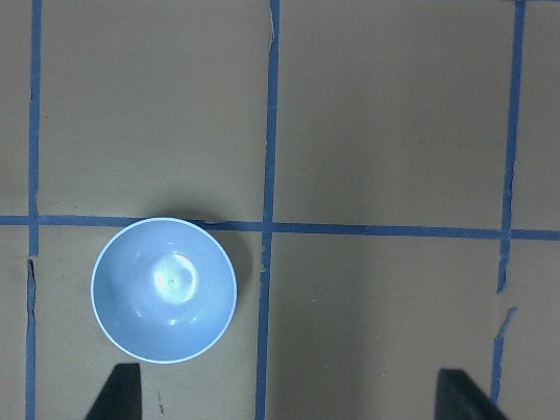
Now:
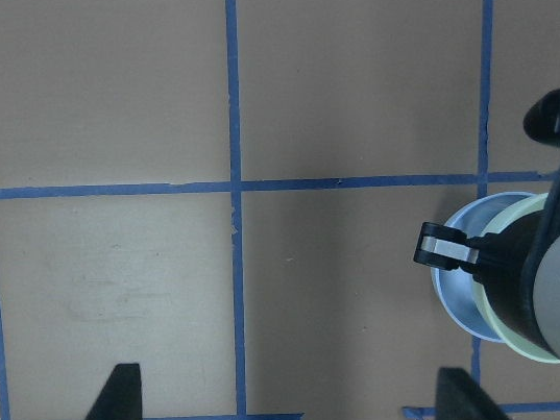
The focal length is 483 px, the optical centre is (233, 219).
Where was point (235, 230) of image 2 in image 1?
[263, 269]
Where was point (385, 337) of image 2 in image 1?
[404, 383]
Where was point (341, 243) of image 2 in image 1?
[365, 288]
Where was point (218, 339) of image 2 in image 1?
[240, 373]
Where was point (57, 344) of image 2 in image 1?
[86, 367]
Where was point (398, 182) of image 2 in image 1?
[424, 233]
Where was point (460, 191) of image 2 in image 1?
[484, 245]
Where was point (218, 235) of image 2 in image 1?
[247, 272]
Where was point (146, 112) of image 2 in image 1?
[188, 152]
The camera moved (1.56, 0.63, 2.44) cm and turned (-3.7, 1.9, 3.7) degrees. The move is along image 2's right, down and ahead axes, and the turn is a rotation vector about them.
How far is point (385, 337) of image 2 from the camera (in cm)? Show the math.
Same point in image 1: (404, 383)
Lens distortion: small
With the camera's turn undone = (404, 383) rotated by (3.7, -1.9, -3.7) degrees = (392, 337)
Shift in x = 392 − 385 = 7 px, too small to triangulate
Depth by eye ≈ 49.3 cm
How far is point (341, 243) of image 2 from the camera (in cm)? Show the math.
Same point in image 1: (365, 288)
Lens distortion: small
With the camera's turn undone = (365, 288) rotated by (3.7, -1.9, -3.7) degrees = (350, 248)
Shift in x = 350 − 341 = 9 px, too small to triangulate
Depth by eye ≈ 48.2 cm
